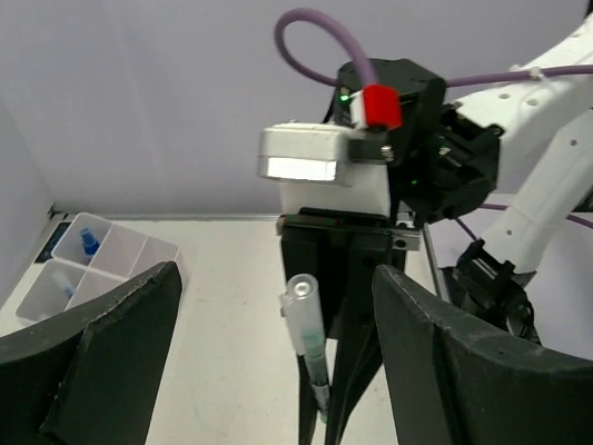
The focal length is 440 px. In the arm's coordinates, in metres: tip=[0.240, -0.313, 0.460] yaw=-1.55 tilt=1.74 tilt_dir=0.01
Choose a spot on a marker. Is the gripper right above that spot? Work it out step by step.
Marker: at (302, 312)
Spot straight below the gripper: (297, 443)
Offset right in the picture ≈ 0.008 m
Offset up in the picture ≈ 0.008 m
Picture right, in the arm's axes = (cos(yaw), sin(yaw)) = (cos(-1.55), sin(-1.55)) = (0.021, -1.000)
Picture up, in the arm's axes = (-sin(yaw), cos(yaw)) = (1.000, 0.021)
Move = offset right × picture right + offset up × picture up = 0.008 × (0.021, -1.000) + 0.008 × (1.000, 0.021) = (0.008, -0.008) m
Goal = tip + move = (0.240, -0.313) + (0.008, -0.008) = (0.248, -0.321) m
Distance to move = √(0.008² + (-0.008)²) = 0.011 m
Lined up (within 0.02 m)? 0.011 < 0.02, so yes
